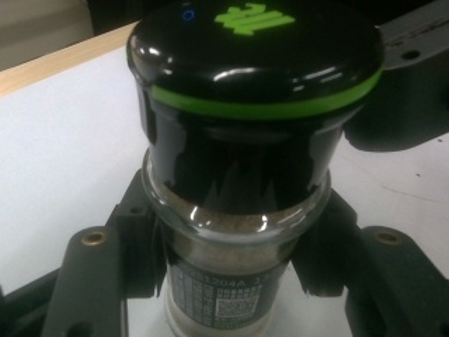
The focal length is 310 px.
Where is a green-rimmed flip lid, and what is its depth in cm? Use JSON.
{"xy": [277, 59], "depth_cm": 4.1}
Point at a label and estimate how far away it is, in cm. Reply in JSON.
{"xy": [225, 301], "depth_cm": 7.1}
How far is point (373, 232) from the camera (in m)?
0.063
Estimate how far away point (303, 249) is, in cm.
7.3
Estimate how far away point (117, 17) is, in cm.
153.2
